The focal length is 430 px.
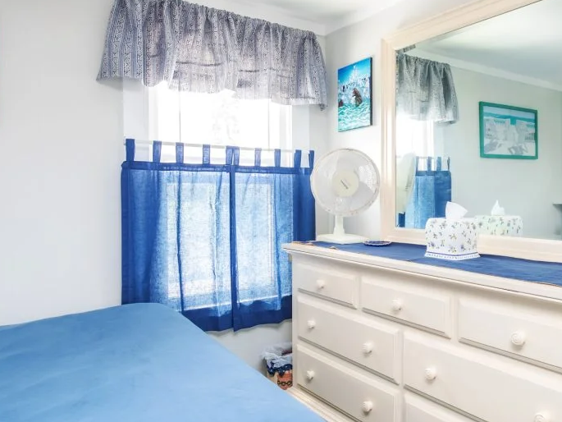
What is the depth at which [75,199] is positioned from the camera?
7.84 ft

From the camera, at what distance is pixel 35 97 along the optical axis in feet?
7.51

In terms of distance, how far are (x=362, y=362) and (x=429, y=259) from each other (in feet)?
2.00

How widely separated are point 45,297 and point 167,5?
1698mm

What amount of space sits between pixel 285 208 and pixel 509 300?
66.6 inches

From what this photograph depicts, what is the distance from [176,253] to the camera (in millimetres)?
2568

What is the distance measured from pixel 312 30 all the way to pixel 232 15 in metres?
0.64

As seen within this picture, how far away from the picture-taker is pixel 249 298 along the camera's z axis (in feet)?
9.23

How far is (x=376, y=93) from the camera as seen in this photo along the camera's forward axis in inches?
107

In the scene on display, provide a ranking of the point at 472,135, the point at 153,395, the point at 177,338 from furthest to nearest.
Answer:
the point at 472,135 → the point at 177,338 → the point at 153,395

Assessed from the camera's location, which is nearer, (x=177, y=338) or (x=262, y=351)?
(x=177, y=338)

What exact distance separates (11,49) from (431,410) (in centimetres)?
254

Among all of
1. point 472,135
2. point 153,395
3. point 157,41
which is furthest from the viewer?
point 157,41

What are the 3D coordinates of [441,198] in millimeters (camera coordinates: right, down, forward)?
(859, -68, 2235)

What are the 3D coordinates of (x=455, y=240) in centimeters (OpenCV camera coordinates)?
(77, 13, 185)

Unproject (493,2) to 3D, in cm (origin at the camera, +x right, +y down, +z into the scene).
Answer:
(99, -97, 194)

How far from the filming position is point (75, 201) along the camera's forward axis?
239 cm

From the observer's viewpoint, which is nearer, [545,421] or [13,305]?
[545,421]

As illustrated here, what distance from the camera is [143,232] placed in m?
2.48

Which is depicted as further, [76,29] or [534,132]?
[76,29]

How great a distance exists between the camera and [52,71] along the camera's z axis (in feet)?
7.64

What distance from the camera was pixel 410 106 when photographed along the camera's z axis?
7.98 feet

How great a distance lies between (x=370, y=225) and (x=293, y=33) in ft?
4.52
